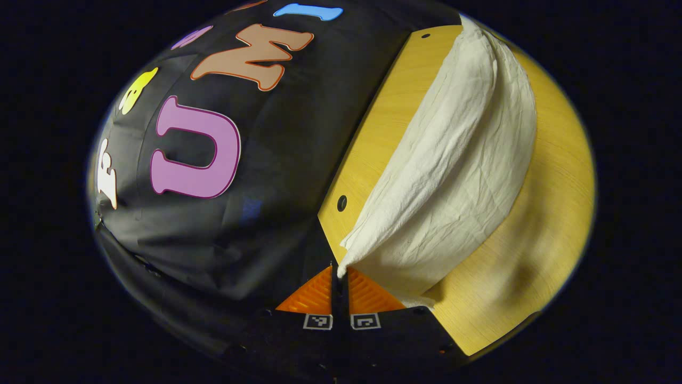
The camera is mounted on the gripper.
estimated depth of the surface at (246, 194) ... 17.7 in.
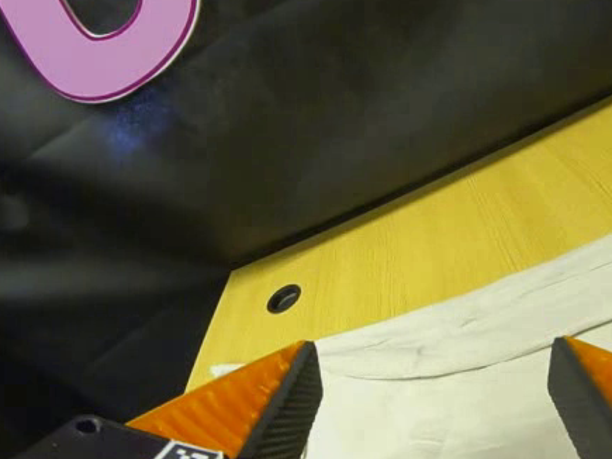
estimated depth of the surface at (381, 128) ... 20.8 in.
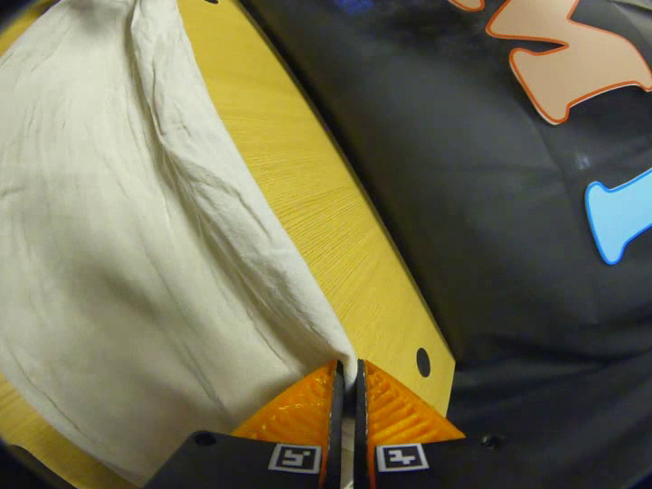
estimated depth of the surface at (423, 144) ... 16.6 in.
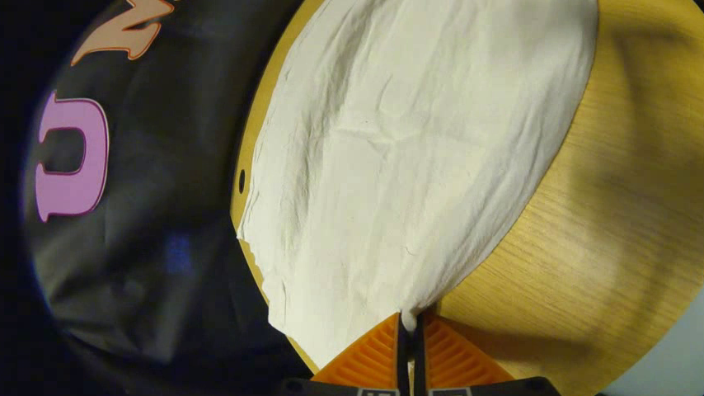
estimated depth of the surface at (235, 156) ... 25.4 in.
